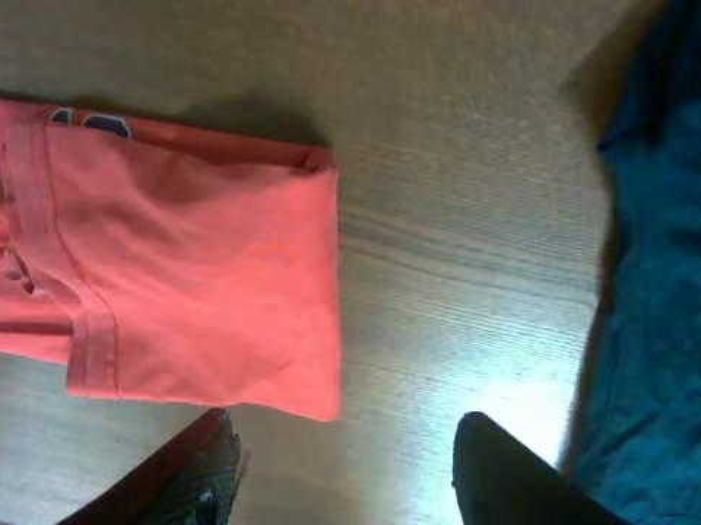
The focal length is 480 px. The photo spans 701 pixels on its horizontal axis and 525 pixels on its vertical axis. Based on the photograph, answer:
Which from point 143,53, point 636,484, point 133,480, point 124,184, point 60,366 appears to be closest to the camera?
point 133,480

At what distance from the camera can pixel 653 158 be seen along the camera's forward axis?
221 mm

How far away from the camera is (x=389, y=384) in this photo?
1.040ft

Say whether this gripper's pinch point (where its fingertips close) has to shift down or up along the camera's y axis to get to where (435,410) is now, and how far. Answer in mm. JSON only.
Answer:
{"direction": "down", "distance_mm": 65}

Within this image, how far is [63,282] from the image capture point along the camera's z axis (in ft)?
0.882

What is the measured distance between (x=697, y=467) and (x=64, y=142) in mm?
410

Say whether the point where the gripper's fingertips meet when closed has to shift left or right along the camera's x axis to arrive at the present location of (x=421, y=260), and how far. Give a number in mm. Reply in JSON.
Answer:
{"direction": "right", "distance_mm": 44}

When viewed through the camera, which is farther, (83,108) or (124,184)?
(83,108)

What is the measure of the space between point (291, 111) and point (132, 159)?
3.53 inches

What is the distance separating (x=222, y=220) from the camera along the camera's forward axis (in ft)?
0.799

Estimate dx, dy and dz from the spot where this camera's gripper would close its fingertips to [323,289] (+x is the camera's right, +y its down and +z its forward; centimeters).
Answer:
(-1.3, -2.0, 16.4)

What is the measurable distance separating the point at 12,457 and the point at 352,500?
272 mm

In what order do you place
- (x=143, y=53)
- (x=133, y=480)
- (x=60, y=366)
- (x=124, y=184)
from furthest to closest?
(x=60, y=366), (x=143, y=53), (x=124, y=184), (x=133, y=480)

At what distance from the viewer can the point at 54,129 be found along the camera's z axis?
243mm

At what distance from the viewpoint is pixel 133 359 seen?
29.0 centimetres

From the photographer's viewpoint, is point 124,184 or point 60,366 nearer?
point 124,184

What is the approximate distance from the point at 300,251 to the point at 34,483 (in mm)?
321

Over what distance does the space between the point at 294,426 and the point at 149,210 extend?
181 mm

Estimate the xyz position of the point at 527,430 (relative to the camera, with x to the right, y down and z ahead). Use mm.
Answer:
(119, 113, 319)

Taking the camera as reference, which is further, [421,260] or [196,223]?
[421,260]

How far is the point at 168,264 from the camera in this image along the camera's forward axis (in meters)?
0.255

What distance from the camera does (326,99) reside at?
10.40 inches

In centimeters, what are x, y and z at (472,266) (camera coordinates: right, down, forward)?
(7.3, 0.2, 28.7)

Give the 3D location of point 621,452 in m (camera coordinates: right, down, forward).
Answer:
(0.162, 0.114, 0.285)

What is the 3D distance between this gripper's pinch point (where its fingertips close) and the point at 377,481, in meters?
0.279

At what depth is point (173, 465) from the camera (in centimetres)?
6.8

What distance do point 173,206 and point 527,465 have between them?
0.219 metres
